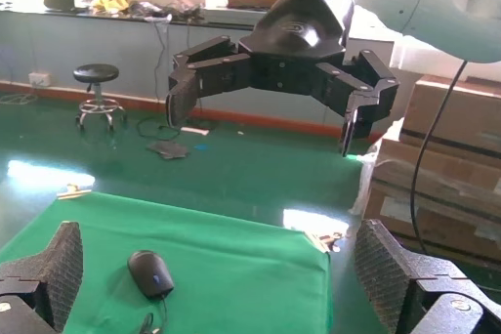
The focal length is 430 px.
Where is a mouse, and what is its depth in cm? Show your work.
Pixel: (147, 267)
Opposite edges: (138, 251), (164, 297)
Apparent span = √((164 - 138)² + (297 - 251)²) = 53 px
True span ≈ 8.7 cm
Depth = focal length · true span / apparent span = 430 · 8.7 / 53 = 70.6 cm
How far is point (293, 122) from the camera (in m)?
3.234
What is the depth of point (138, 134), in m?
3.117
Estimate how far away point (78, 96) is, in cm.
371.1
